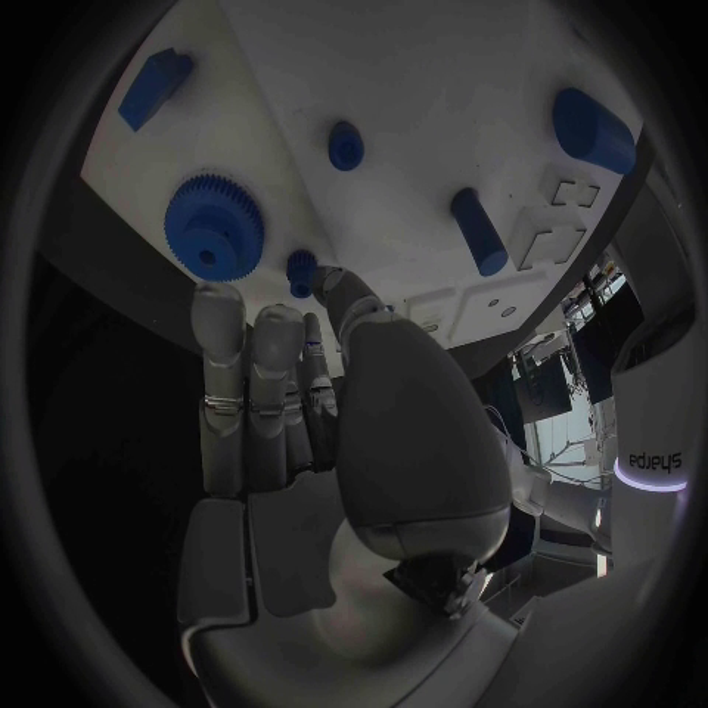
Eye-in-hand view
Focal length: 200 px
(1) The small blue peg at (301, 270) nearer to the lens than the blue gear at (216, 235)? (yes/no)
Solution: no
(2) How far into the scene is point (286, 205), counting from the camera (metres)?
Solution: I'd estimate 0.097 m.
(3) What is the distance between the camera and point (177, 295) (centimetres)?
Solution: About 13.6 cm from the camera.
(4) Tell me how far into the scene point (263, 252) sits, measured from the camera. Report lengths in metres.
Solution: About 0.121 m from the camera.
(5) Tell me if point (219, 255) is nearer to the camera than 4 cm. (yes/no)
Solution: no
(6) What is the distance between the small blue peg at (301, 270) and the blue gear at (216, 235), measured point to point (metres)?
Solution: They're about 0.056 m apart.
